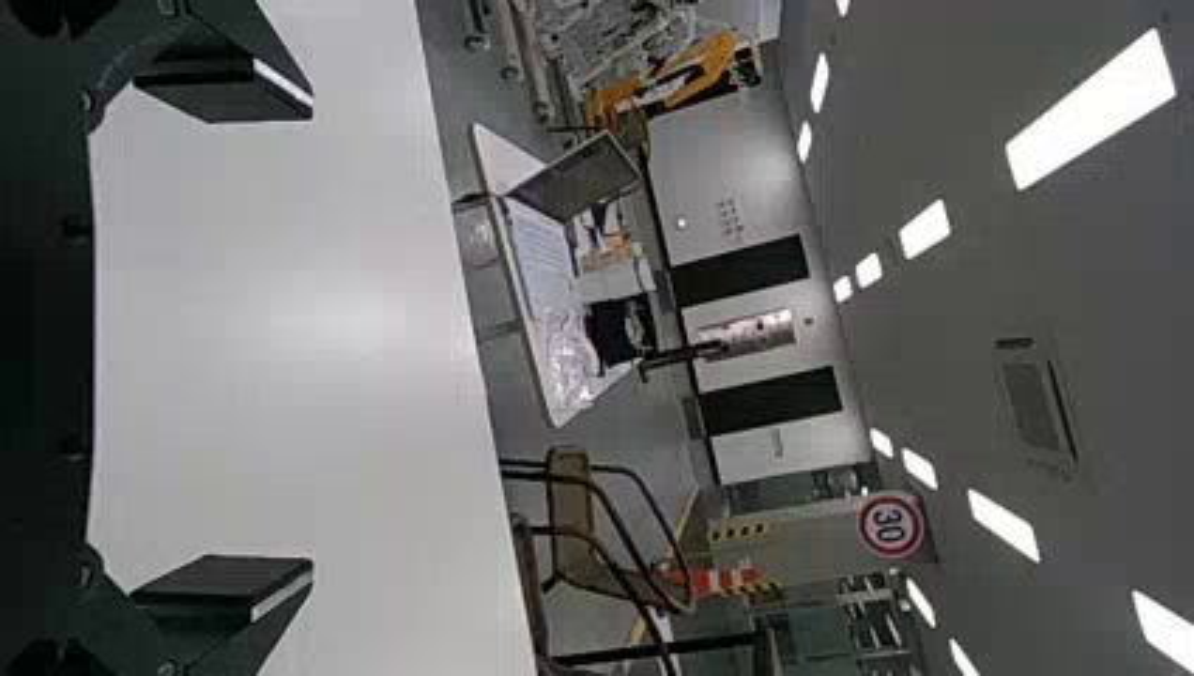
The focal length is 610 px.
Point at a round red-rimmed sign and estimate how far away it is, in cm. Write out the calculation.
Location: (891, 522)
Edge pixels: (860, 526), (922, 526)
Span in the image = 922 - 860 = 62 px
Real span ~ 42.5 cm
Depth = focal length * real span / span in the image = 610 * 42.5 / 62 = 418.1 cm
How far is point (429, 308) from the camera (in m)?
0.578
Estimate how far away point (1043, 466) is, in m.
3.804
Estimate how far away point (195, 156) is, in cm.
35.8
